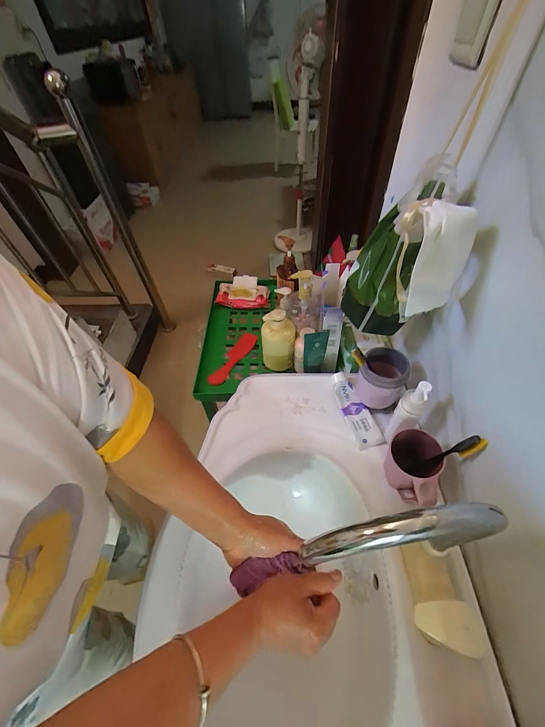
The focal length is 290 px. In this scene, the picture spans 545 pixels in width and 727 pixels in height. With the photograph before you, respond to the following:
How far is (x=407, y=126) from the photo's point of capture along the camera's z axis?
22.35 inches

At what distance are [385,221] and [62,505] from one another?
20.67 inches

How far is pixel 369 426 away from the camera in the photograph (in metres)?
0.58

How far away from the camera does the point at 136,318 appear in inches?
67.10

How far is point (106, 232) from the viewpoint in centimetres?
239.4

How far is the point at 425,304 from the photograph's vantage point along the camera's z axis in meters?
0.39

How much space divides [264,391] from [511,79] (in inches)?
22.44

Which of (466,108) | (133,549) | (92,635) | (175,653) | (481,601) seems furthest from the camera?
(133,549)

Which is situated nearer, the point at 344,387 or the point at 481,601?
the point at 481,601

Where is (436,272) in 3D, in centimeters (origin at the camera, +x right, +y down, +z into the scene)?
(20.4, -11.4, 35.8)

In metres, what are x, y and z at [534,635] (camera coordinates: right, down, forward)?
(0.283, 0.294, 0.311)

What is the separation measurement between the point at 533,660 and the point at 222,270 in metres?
2.29

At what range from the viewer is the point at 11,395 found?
20.7 centimetres

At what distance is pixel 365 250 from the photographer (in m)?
0.48

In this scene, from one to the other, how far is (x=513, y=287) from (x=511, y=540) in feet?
1.03

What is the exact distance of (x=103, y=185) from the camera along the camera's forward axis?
47.64 inches

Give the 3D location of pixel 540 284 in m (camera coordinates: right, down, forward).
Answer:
(0.339, -0.100, 0.363)

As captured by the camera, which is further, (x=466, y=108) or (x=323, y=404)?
(x=323, y=404)

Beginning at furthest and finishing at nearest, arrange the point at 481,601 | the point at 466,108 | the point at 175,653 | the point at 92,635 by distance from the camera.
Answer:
1. the point at 92,635
2. the point at 481,601
3. the point at 466,108
4. the point at 175,653

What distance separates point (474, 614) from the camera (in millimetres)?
336

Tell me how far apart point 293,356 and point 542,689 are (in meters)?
0.65

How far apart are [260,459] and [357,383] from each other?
268mm

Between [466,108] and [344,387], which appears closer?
[466,108]
